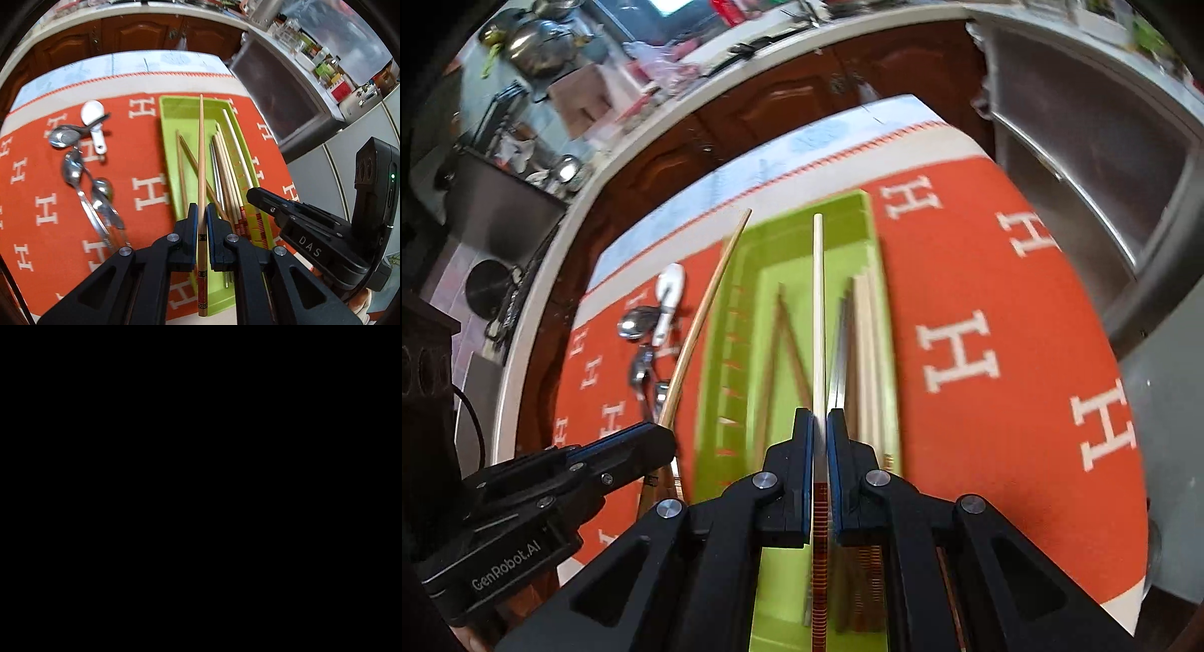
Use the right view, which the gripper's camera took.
<question>Report the point-to-point distance between the green tray @ [723, 352] and the surface at [1013, 378].</question>
<answer>~190 mm</answer>
<question>Report the point-to-point distance between the surface at [705, 387] and the pale chopstick @ [818, 301].</question>
<answer>~95 mm</answer>
<question>Report the point-to-point distance between the surface at [670, 503] and the surface at [893, 109].</question>
<answer>~481 mm</answer>
<question>Report the point-to-point distance between the surface at [705, 161] and the surface at [923, 321].</question>
<answer>~775 mm</answer>
<question>Need depth of the green tray @ [723, 352] from the camera.</question>
<answer>~206 mm</answer>
<question>From the camera's point of view, is the pale chopstick @ [818, 301] more than 220 mm away?</question>
<answer>no</answer>
<question>From the camera's point of view, is the surface at [1067, 412] more than 82 mm away?</question>
<answer>yes</answer>
